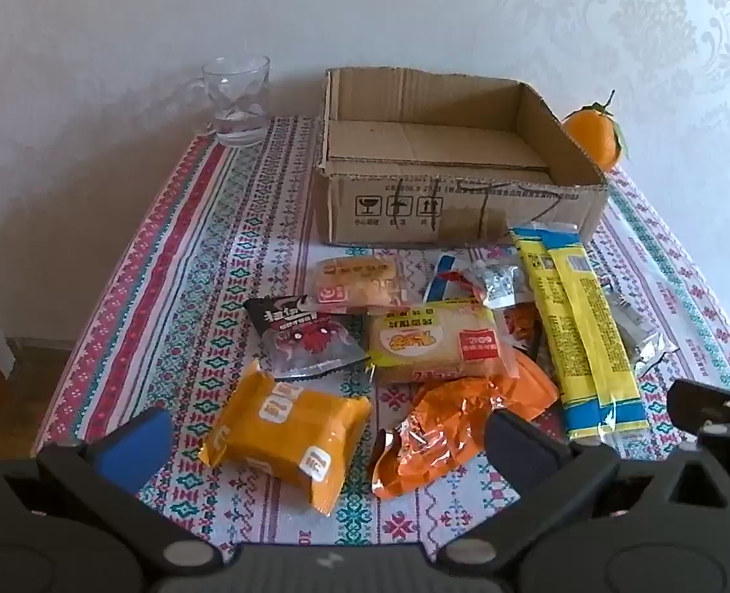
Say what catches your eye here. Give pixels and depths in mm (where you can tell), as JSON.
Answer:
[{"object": "crinkled orange wrapper", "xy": [439, 433], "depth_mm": 263}, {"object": "worktop", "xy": [179, 266], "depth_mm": 372}, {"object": "open cardboard box", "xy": [457, 188], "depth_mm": 363}, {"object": "pale yellow packet", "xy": [439, 346], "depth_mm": 292}, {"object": "orange-yellow packet", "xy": [287, 438], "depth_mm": 238}, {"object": "glass mug", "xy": [236, 99]}]

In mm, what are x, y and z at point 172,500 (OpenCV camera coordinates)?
(-106, 114, 235)

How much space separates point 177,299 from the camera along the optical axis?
0.350m

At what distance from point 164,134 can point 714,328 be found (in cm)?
68.7

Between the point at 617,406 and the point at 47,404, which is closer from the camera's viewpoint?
the point at 617,406

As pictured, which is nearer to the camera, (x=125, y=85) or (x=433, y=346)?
(x=433, y=346)

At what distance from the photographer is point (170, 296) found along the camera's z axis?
13.82 inches

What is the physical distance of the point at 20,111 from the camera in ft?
1.732

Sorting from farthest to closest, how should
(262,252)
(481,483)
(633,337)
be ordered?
1. (262,252)
2. (633,337)
3. (481,483)

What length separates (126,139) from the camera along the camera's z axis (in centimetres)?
58.6

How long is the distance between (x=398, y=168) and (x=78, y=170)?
18.95 inches

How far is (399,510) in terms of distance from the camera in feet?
0.796

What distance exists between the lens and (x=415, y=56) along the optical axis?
538 millimetres

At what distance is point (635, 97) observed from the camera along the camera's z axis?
22.37 inches

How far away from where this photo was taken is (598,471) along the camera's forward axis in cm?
7.8

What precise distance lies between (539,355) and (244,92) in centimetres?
40.7

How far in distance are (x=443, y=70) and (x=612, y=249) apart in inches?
11.91

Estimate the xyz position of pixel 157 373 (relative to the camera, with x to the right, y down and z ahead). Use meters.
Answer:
(-0.138, 0.052, 0.298)
